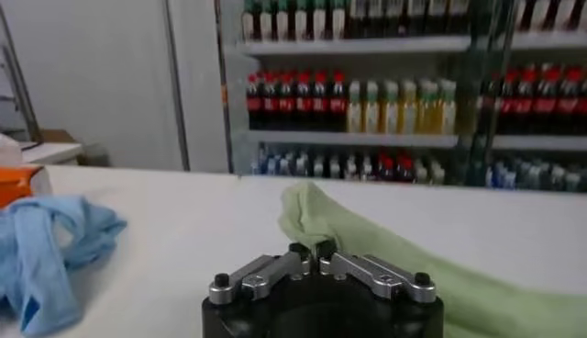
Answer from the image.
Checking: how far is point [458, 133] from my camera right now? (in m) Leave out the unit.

1.17

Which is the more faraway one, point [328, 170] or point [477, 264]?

point [328, 170]

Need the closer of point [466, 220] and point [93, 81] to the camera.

point [466, 220]

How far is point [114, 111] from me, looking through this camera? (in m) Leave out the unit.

2.14

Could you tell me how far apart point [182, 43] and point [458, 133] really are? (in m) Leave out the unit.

1.67

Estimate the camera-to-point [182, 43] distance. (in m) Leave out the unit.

1.91

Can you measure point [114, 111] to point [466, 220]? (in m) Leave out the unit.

2.34

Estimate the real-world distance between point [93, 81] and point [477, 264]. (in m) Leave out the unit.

2.48

